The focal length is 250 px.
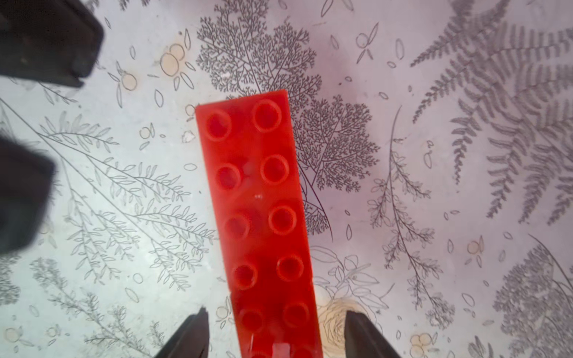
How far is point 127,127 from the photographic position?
0.439 feet

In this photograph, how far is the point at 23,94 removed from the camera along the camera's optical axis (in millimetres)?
129

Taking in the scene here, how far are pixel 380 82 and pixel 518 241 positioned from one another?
122 millimetres

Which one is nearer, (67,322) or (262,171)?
(262,171)

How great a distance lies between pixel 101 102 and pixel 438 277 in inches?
8.52

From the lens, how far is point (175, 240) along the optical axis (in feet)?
0.47

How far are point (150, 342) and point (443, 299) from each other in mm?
184

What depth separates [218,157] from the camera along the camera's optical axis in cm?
7.9

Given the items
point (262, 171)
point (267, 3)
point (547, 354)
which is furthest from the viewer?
point (547, 354)

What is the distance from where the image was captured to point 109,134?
0.13 m

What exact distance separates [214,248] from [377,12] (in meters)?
0.15

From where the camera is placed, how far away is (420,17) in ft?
0.45

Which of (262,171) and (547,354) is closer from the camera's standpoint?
(262,171)

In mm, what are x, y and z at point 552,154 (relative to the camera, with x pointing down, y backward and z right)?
(-13, -149, 151)

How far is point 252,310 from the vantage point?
0.08 metres

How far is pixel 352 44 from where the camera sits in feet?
0.45

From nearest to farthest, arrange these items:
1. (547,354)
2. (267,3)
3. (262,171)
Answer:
(262,171) → (267,3) → (547,354)

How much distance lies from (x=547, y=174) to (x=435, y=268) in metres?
0.08

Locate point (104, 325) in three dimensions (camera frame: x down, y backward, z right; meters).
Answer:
(0.085, -0.145, -0.114)

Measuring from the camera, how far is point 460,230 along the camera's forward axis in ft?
0.50

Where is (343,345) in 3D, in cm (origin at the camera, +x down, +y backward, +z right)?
(9.9, -15.4, 3.6)

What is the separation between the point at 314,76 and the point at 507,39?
4.12 inches
